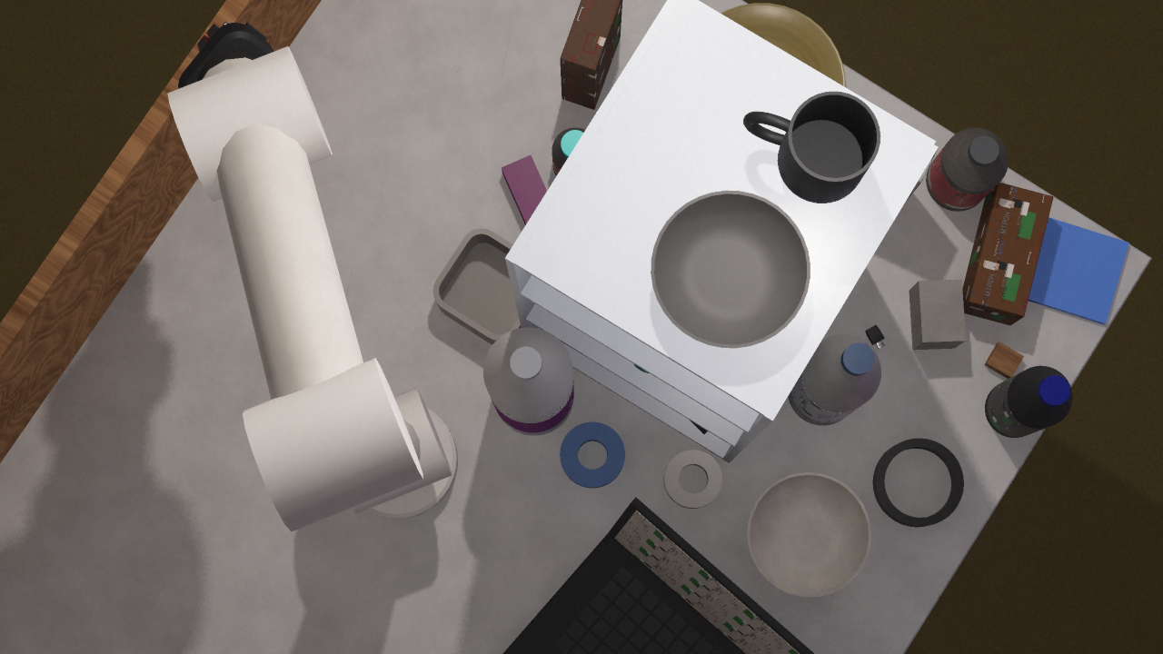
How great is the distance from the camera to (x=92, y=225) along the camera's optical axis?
2.03m

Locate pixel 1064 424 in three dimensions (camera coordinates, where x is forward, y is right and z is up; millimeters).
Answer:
(3091, 733, -148)

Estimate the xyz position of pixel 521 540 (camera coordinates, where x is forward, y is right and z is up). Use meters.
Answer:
(2.206, -0.065, -0.231)

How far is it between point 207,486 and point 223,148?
0.68 m

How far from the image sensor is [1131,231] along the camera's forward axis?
313.1cm

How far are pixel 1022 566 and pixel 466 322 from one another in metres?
1.24

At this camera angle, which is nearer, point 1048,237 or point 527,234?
point 527,234

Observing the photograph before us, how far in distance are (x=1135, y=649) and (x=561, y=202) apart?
5.493 feet

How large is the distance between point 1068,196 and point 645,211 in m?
1.58

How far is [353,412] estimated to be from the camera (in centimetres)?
146.4

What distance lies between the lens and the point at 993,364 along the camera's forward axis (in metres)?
2.21

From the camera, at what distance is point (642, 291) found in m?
1.72

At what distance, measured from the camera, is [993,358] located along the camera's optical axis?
221.4 centimetres

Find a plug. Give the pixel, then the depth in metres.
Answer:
(875, 336), 2.227 metres

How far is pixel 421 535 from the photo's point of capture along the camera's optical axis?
7.239 feet

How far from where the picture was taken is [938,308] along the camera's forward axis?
217.2cm

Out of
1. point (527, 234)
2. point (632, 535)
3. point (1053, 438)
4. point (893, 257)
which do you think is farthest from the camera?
point (1053, 438)

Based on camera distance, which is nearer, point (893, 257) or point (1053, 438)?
point (893, 257)
